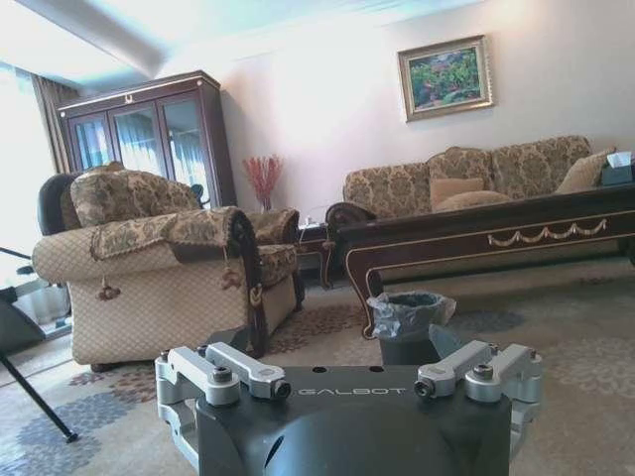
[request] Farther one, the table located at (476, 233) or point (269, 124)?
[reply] point (269, 124)
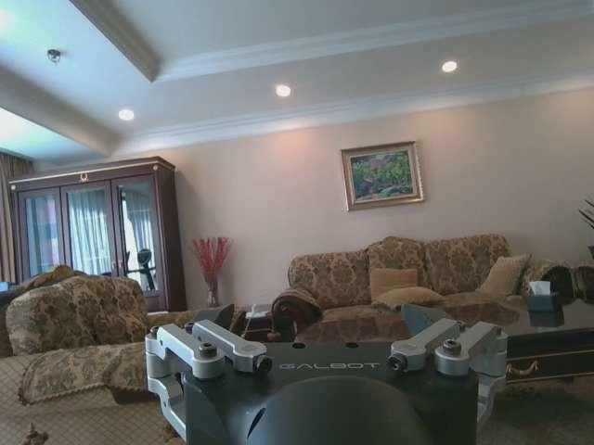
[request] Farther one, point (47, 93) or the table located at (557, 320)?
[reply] point (47, 93)
